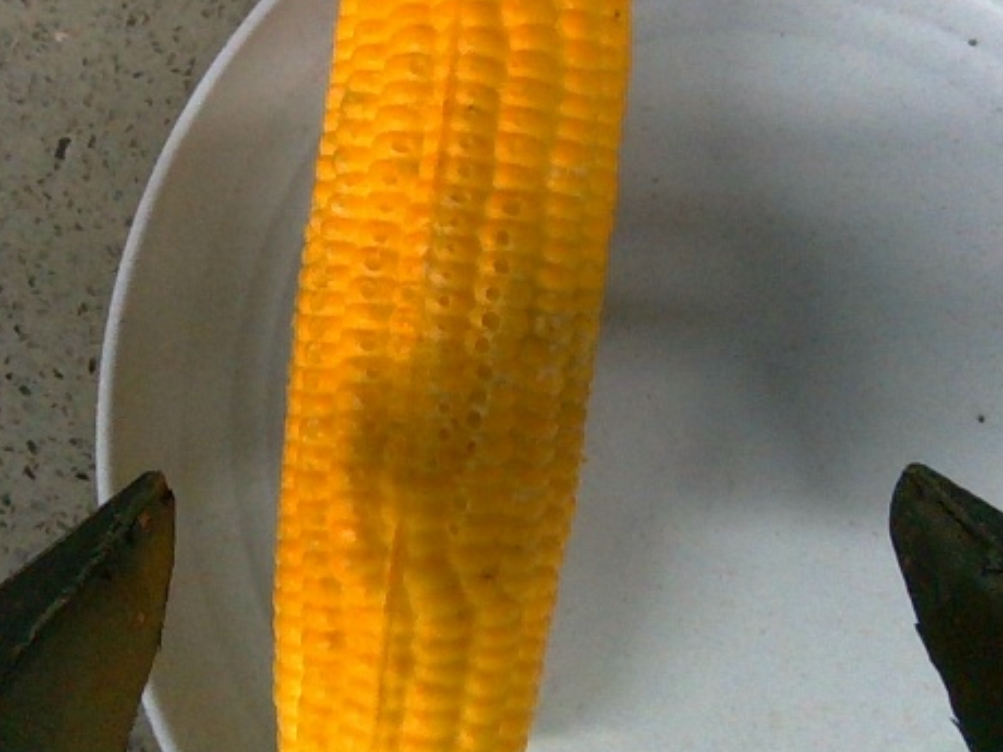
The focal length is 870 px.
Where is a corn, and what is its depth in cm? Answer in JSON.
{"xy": [454, 245], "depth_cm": 12.1}
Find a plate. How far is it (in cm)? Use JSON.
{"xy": [881, 267], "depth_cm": 15.5}
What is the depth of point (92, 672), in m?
0.08
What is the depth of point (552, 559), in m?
0.13
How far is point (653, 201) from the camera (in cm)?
16.3
